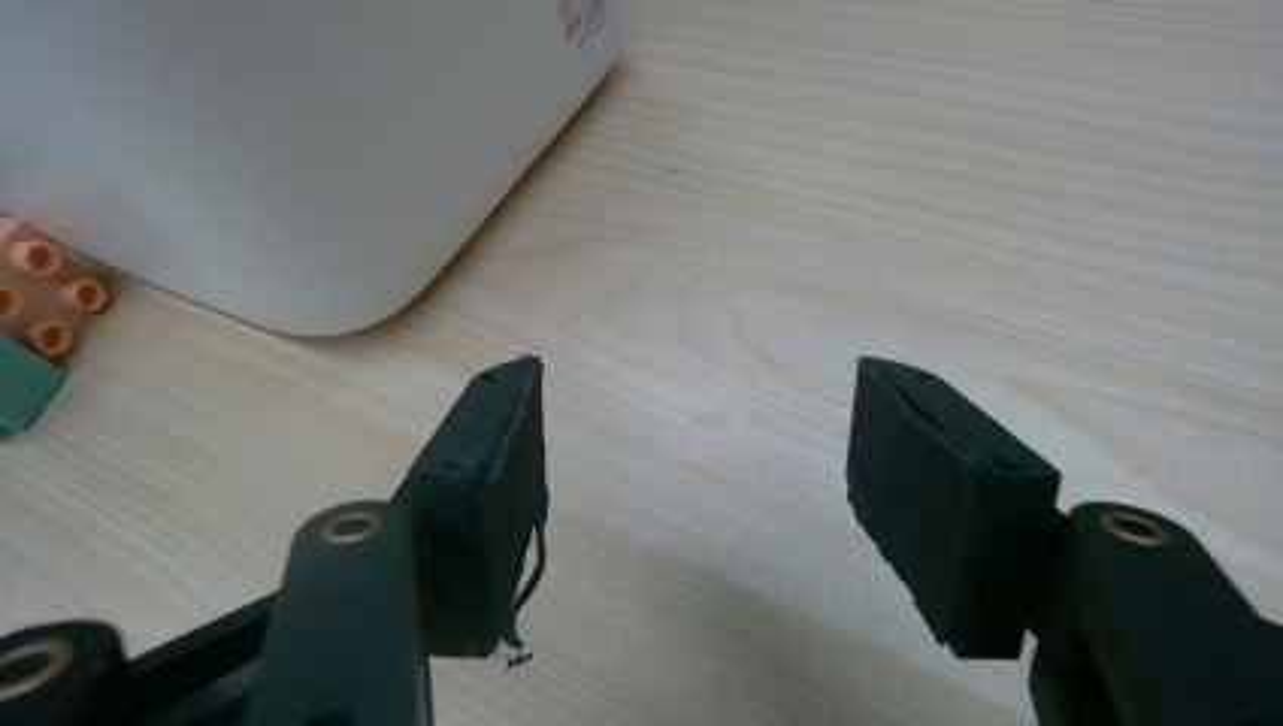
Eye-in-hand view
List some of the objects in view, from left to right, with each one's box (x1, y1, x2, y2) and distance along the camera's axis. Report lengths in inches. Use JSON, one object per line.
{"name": "orange toy block", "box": [0, 218, 109, 363], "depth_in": 7.5}
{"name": "white plastic container", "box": [0, 0, 620, 336], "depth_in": 5.2}

